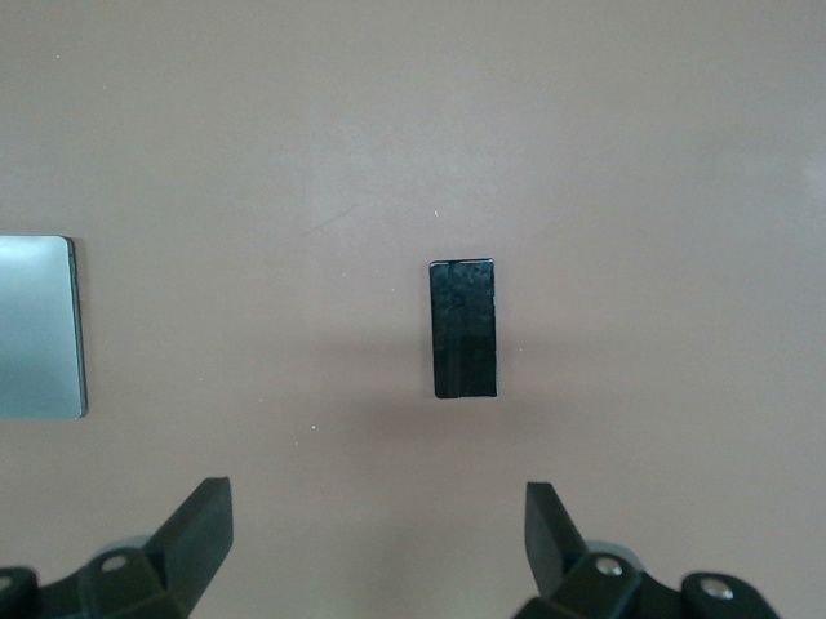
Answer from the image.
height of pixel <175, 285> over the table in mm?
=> 0
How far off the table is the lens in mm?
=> 562
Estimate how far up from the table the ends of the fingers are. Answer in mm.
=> 408
